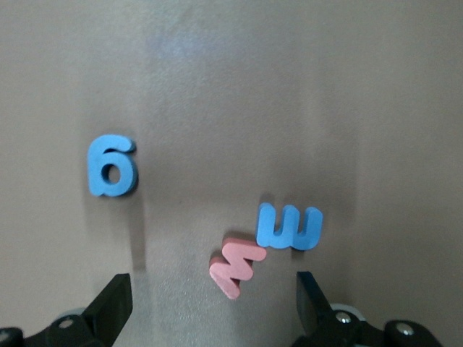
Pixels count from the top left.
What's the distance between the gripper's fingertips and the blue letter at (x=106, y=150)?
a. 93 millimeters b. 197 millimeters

a.

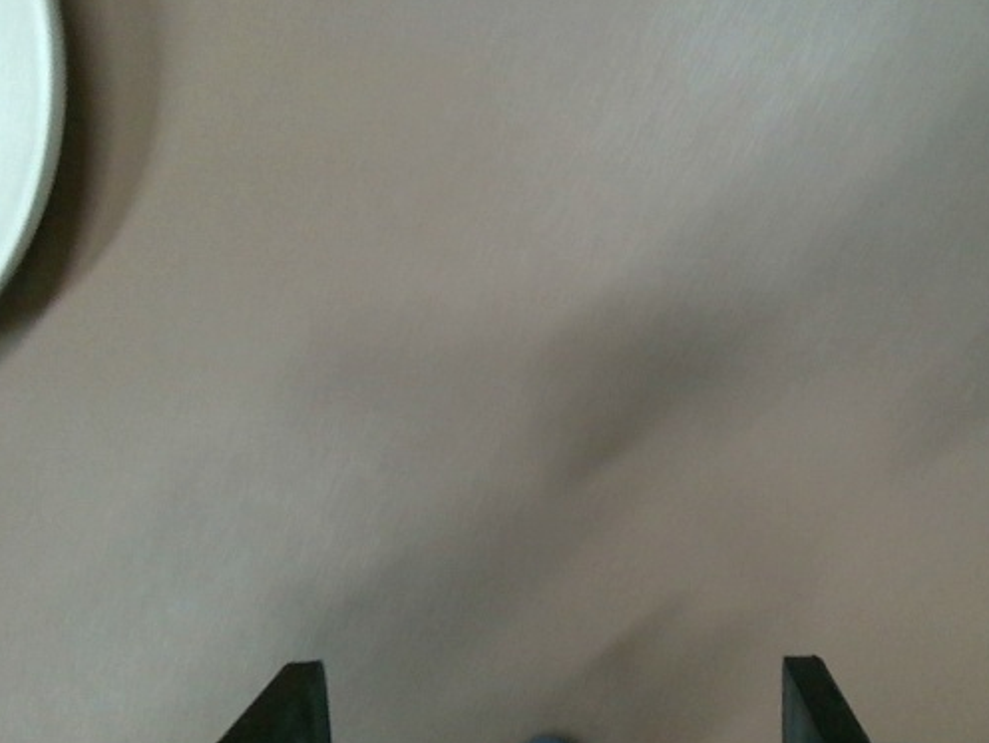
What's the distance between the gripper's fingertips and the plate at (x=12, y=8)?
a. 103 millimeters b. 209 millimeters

b.

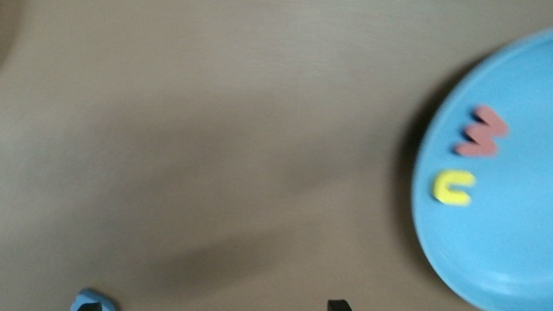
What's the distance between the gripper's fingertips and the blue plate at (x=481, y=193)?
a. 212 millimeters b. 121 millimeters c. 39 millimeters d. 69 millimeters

a.

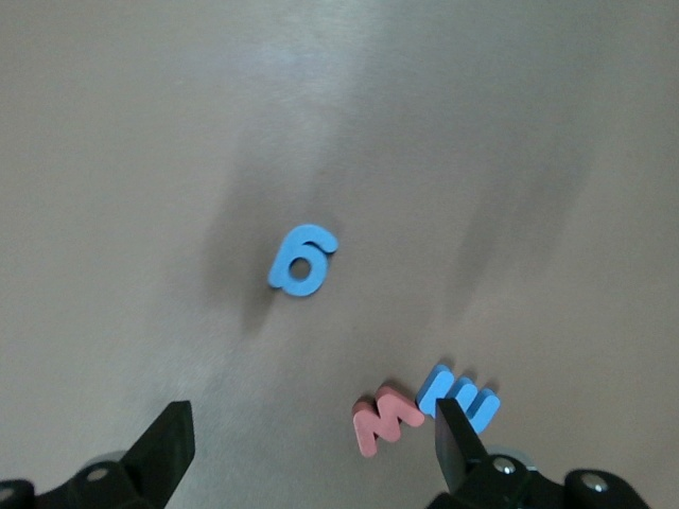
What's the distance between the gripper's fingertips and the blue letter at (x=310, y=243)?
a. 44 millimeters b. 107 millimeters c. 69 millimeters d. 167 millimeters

c.

